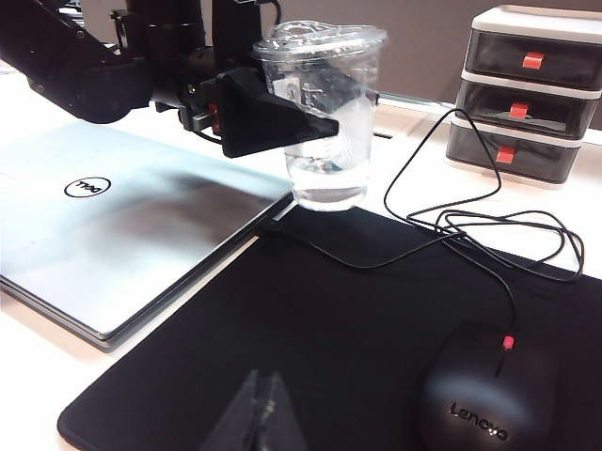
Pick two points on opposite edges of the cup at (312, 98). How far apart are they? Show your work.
True size ≈ 13.2 cm
Endpoints: (299, 204), (322, 23)
Apparent size = √((322 - 299)² + (204 - 23)²) = 182 px
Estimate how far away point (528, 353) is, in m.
0.238
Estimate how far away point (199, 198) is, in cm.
38.8
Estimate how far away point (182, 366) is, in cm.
25.1
